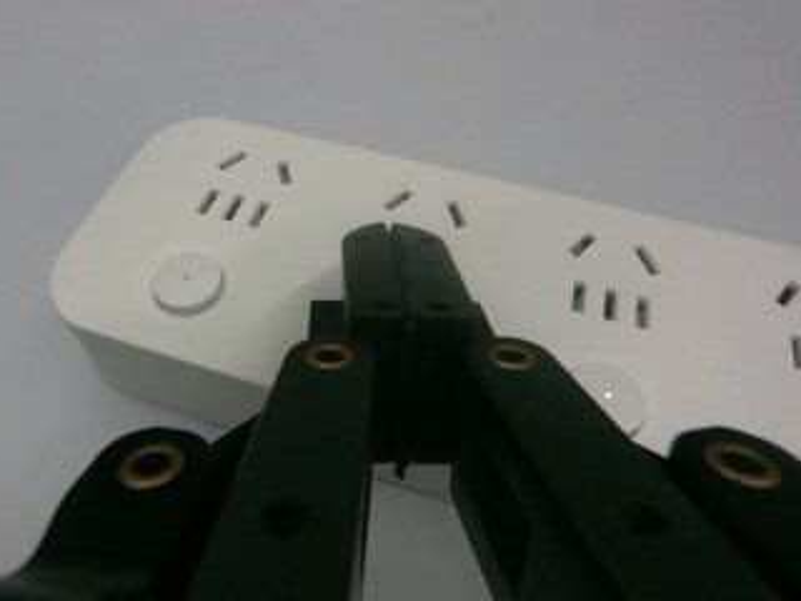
Q: If a cloth were dragged sideways across the view toward the right, which would be the final one it met, the power strip or the round button located at 186,281?
(1) the power strip (2) the round button
A: 1
Q: Would moving the gripper leftward in the image take it from the round button located at 186,281 toward the power strip?
(1) no (2) yes
A: 1
